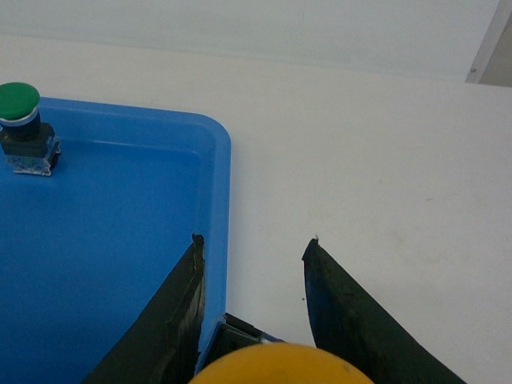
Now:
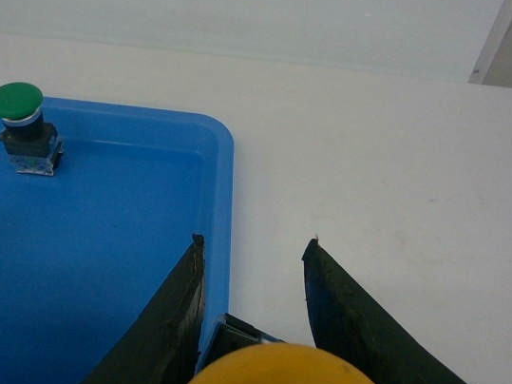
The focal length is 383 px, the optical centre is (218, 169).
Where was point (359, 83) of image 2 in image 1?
[357, 82]
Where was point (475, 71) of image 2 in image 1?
[472, 71]
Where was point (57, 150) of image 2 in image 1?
[54, 150]
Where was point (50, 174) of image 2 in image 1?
[48, 174]
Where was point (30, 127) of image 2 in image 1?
[27, 127]
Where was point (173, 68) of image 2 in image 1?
[171, 68]
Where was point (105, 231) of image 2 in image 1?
[103, 231]
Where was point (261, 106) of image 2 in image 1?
[259, 106]
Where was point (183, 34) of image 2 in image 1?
[181, 34]
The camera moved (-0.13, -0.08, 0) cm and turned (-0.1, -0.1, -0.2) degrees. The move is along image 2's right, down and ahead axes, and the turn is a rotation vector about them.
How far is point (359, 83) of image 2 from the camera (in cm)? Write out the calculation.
Same point in image 1: (357, 82)
Lens distortion: small
With the camera's turn undone = (357, 82) rotated by (0.1, 0.1, 0.2) degrees = (358, 82)
Disparity in x = 358 − 359 = -1 px, too small to triangulate
Depth by eye ≈ 47.2 cm
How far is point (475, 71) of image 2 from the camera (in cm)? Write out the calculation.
Same point in image 1: (472, 71)
Lens distortion: small
With the camera's turn undone = (472, 71) rotated by (0.1, 0.1, 0.2) degrees = (473, 71)
Disparity in x = 473 − 475 = -2 px, too small to triangulate
Depth by eye ≈ 51.3 cm
